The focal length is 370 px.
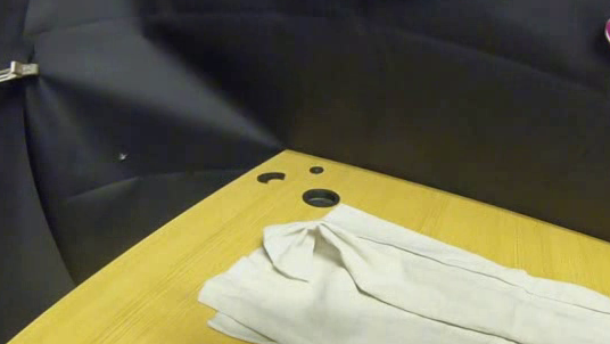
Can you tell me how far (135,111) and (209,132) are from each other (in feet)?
0.526

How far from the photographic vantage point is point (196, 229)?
450 mm

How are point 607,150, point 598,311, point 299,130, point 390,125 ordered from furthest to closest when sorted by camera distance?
1. point 299,130
2. point 390,125
3. point 607,150
4. point 598,311

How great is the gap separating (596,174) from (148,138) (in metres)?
0.767

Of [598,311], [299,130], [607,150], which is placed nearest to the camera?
[598,311]

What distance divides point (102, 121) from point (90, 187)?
0.151 m

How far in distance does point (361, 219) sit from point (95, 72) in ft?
1.906

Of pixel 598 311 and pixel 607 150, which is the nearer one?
pixel 598 311

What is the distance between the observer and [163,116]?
0.661 meters

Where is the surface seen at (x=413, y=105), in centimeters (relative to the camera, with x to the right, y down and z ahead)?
(14.8, -11.1, 49.2)

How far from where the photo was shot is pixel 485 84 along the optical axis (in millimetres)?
417

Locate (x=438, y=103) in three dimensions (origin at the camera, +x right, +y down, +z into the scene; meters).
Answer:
(0.177, -0.112, 0.468)

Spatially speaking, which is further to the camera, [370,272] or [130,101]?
[130,101]

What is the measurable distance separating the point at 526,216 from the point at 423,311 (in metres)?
0.316

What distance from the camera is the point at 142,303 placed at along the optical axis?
31.7 centimetres

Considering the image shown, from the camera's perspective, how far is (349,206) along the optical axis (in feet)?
1.692

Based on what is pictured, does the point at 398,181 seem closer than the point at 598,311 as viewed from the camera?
No

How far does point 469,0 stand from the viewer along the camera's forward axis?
364mm

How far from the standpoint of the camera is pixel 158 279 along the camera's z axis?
0.354 metres

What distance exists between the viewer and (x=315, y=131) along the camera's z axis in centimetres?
61.1

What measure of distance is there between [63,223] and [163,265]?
1.438 ft

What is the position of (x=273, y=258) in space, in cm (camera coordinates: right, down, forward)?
(-3.5, 10.4, 38.3)

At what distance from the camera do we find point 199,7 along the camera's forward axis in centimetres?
54.1
